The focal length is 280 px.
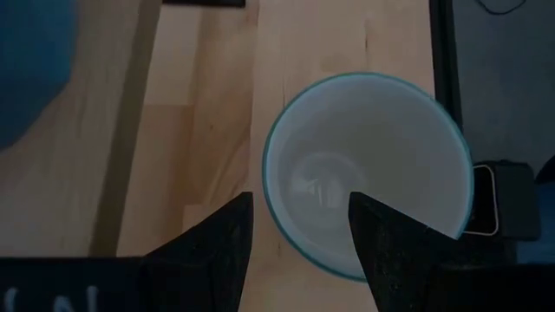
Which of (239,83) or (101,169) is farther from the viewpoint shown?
(239,83)

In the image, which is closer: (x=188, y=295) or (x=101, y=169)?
(x=188, y=295)

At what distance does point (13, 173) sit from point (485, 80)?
1.421 metres

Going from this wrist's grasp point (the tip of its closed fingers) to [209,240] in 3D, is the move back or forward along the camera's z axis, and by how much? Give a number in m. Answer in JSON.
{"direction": "back", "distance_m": 0.042}

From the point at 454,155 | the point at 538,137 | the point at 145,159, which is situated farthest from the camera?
the point at 538,137

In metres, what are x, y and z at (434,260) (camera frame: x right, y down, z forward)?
(0.033, 0.022, 0.059)

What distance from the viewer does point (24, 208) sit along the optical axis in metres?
0.067

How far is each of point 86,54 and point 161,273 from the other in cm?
6.9

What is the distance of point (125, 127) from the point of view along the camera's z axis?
0.080 meters

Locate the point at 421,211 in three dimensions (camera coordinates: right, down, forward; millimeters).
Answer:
(66, 25, 130)

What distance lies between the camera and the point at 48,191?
6.8cm

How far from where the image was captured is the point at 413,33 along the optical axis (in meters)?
0.244

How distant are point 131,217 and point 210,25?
0.562 ft

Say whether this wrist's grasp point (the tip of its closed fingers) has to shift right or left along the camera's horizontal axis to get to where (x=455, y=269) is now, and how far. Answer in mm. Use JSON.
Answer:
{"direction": "right", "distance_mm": 24}

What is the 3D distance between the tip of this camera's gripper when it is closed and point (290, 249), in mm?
112

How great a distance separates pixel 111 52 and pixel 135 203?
0.164 m

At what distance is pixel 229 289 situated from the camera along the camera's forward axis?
0.073m

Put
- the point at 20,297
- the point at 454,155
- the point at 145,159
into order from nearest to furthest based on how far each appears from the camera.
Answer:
the point at 20,297, the point at 454,155, the point at 145,159

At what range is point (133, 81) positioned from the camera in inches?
3.26

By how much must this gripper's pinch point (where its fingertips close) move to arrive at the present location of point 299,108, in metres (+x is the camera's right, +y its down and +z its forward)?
(-0.001, -0.041, 0.014)

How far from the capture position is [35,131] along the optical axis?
0.070m

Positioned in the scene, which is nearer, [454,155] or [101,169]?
[101,169]

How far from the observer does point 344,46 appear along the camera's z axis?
0.241 m

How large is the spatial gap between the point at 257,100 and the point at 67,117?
167 millimetres

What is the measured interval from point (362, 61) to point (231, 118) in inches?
4.80

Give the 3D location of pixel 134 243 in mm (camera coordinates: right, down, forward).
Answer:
(-108, 64, 209)

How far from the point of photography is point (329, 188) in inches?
7.97
